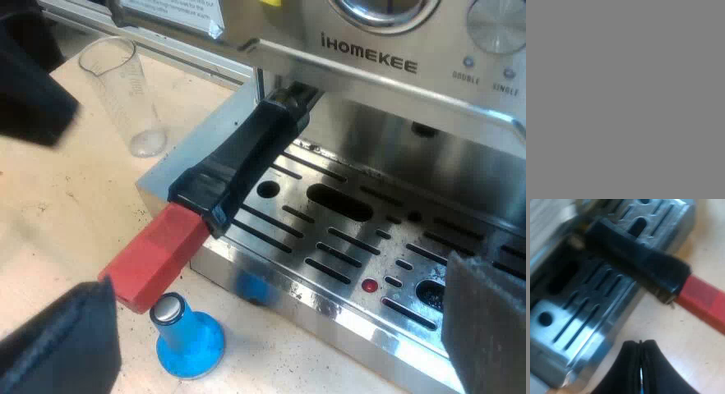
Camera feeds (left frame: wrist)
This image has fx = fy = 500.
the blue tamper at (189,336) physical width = 4.7 centimetres
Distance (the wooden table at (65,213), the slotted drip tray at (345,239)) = 28.1 centimetres
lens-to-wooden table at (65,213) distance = 49.0 centimetres
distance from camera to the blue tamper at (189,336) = 35.1 centimetres
